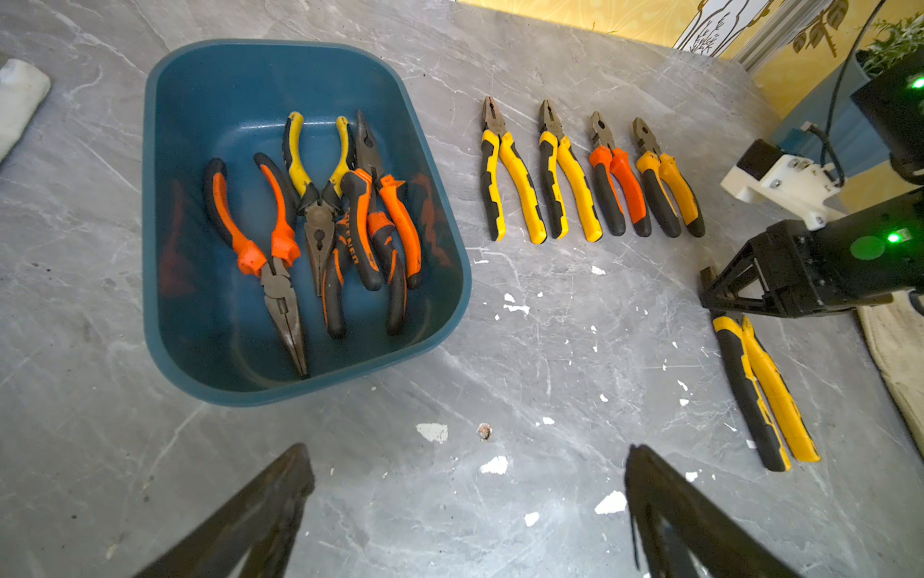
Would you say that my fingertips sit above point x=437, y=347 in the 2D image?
No.
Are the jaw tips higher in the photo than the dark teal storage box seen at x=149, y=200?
No.
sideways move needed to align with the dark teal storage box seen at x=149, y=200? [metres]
Taken left-right from the claw, the dark teal storage box seen at x=149, y=200 is located 0.165 metres left.
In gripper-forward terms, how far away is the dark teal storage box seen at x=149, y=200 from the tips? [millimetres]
Projected onto the approach axis, the distance from the fingertips to the dark teal storage box seen at x=149, y=200 comes to 106 millimetres.
